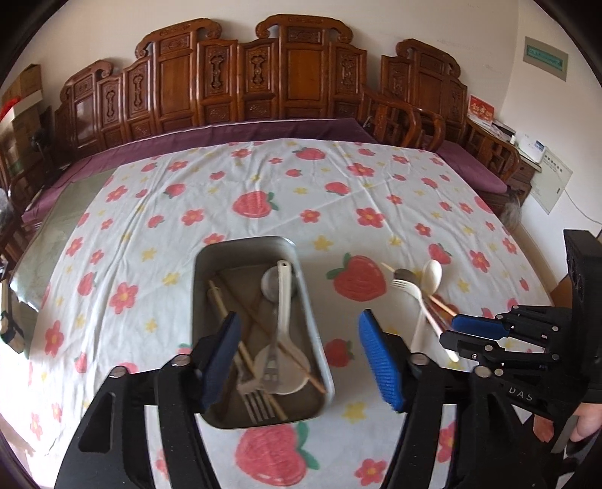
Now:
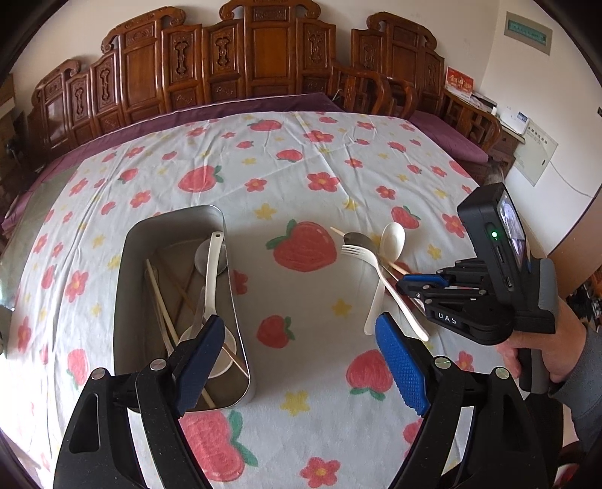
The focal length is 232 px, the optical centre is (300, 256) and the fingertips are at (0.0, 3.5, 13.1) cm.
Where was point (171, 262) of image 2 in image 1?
[235, 284]
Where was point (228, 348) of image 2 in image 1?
[303, 367]
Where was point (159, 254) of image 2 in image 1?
[222, 276]
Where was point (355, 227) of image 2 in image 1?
[400, 263]
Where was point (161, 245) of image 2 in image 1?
[224, 267]
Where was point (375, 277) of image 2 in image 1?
[417, 307]
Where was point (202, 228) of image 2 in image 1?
[270, 257]
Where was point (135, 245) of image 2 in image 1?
[201, 267]
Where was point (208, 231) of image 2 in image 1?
[274, 260]
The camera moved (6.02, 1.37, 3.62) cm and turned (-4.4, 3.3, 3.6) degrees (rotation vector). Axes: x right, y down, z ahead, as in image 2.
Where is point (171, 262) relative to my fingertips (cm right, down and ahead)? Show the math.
Match in image 1: (235, 284)
Lens distortion: too large to triangulate
Depth by eye ~ 25.5 cm
Right of the camera ~ -16.0 cm
Down from the camera ~ 0.8 cm
From the fingertips = (right, down, depth) - fingertips = (-16.0, 0.8, 25.5) - (0.0, 3.5, 13.1) = (-16.0, -2.7, 12.4) cm
Would closing now pinch that exact spot? no
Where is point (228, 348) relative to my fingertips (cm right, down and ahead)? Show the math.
Match in image 1: (303, 367)
Lens distortion: too large to triangulate
Depth by eye ~ 18.6 cm
Right of the camera ~ -6.3 cm
Down from the camera ~ 8.1 cm
From the fingertips = (right, down, depth) - fingertips = (-6.3, 8.1, 18.6) - (0.0, 3.5, 13.1) = (-6.3, 4.6, 5.5) cm
Would closing now pinch that exact spot? no
